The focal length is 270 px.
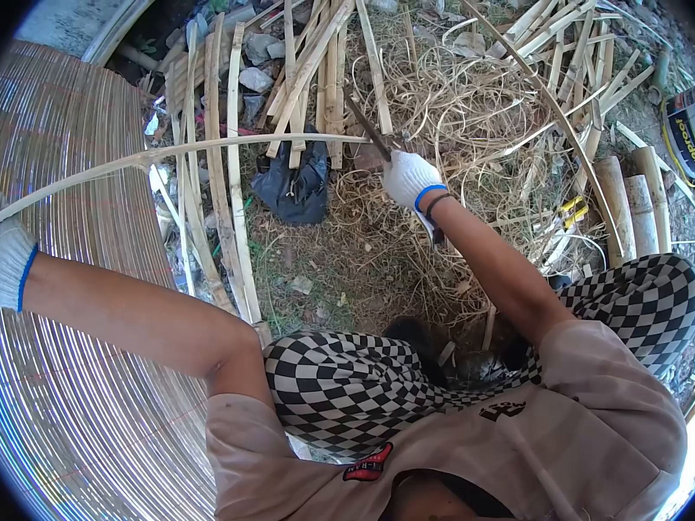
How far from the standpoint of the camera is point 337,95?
0.582m

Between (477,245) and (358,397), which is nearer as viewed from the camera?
(358,397)

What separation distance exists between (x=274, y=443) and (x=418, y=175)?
412mm

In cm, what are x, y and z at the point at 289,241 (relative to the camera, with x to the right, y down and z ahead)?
(-14.3, -4.6, 65.5)

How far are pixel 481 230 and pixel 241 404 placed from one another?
0.370 m

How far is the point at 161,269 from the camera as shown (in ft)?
1.971

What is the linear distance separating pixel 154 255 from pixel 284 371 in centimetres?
57.3

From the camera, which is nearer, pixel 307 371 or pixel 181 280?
pixel 307 371

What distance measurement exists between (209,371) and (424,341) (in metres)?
0.477

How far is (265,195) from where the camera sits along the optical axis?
622 mm

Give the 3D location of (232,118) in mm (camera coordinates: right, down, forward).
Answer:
(-337, -409, 641)

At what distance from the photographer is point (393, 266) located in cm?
59.9

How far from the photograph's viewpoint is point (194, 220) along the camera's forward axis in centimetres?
66.9

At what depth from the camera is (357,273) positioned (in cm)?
62.0

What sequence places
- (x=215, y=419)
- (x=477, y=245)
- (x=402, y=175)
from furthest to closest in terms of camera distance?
(x=402, y=175), (x=477, y=245), (x=215, y=419)

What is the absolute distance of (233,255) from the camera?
661 mm

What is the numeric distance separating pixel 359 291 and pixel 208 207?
0.534 meters

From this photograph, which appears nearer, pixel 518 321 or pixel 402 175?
pixel 518 321

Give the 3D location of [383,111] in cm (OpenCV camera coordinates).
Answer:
(7.9, -33.9, 53.5)

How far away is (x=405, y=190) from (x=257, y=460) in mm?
409

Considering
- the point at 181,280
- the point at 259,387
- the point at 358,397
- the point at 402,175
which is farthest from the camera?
the point at 181,280

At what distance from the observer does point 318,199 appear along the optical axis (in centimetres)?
59.0

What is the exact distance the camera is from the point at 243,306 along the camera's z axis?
689mm
